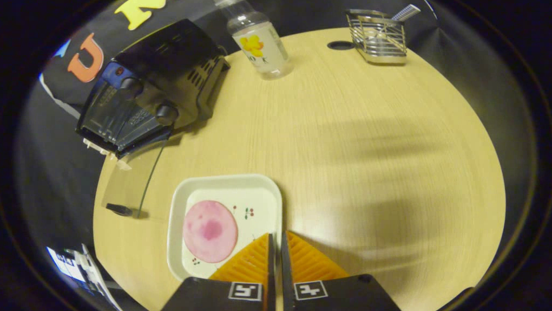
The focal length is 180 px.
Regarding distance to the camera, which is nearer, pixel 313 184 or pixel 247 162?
pixel 313 184

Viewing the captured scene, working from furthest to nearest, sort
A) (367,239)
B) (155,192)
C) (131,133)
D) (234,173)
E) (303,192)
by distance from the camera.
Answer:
(131,133) → (155,192) → (234,173) → (303,192) → (367,239)

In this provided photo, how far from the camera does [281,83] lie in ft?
0.78

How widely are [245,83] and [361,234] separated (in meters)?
0.29

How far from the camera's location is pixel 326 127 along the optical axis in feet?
0.57

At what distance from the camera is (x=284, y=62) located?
22.7 cm

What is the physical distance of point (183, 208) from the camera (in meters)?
0.18

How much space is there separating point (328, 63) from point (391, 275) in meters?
0.31

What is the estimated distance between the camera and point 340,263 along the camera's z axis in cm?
10.5

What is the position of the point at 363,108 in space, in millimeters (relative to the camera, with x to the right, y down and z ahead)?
(95, -60, 167)

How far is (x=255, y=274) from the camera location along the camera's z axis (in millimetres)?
75

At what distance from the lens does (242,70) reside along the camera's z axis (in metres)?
0.31

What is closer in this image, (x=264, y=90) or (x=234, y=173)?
(x=234, y=173)

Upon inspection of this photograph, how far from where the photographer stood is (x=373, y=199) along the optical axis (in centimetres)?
12.2

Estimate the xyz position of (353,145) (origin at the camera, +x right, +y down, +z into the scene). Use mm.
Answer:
(73, -12, 152)

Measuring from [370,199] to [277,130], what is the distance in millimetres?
127

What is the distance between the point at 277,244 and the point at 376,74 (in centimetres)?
25.7

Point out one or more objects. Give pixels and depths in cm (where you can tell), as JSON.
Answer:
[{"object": "wire basket", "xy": [377, 36]}, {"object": "oven", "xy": [152, 93], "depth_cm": 17.1}, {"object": "white square plate", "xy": [225, 184], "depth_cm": 17.4}, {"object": "clear bottle", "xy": [255, 36]}]
